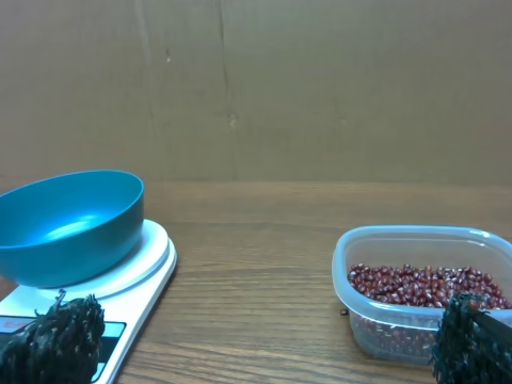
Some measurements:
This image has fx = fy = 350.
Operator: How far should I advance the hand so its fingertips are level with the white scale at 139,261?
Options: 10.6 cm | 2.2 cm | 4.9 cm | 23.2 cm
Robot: 23.2 cm
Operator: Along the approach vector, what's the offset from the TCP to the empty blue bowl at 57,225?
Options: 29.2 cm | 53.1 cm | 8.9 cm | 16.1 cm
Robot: 29.2 cm
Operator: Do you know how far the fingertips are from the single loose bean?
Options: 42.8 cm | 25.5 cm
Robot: 25.5 cm
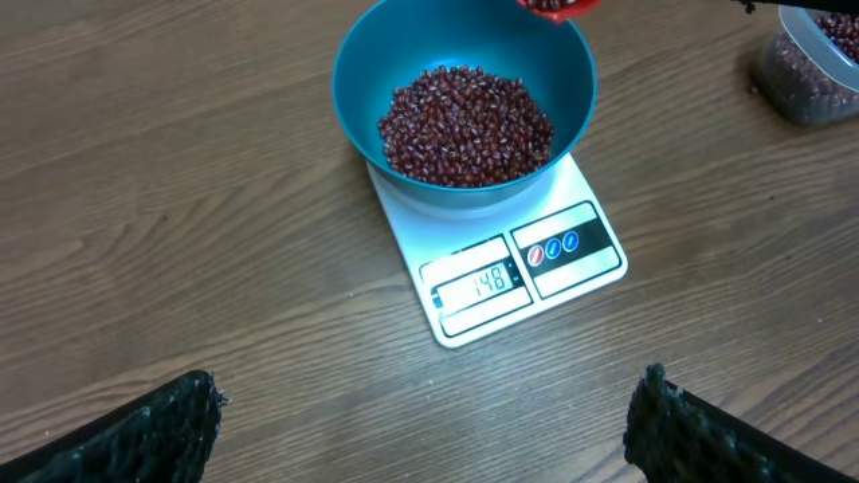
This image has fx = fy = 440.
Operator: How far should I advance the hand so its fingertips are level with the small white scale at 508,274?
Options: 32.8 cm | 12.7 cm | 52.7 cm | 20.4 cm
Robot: 20.4 cm
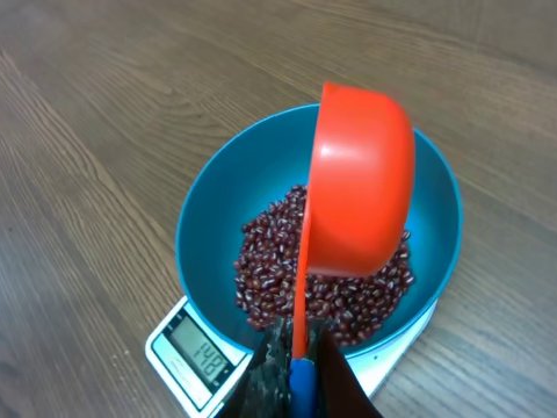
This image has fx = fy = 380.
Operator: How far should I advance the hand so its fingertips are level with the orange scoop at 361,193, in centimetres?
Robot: 1.2 cm.
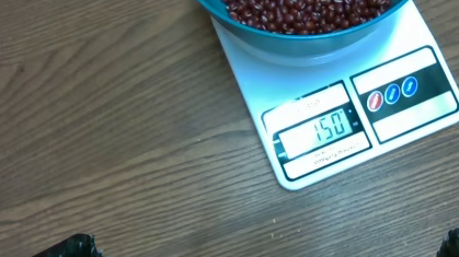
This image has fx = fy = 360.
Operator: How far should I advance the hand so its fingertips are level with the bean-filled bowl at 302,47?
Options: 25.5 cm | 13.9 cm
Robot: 13.9 cm
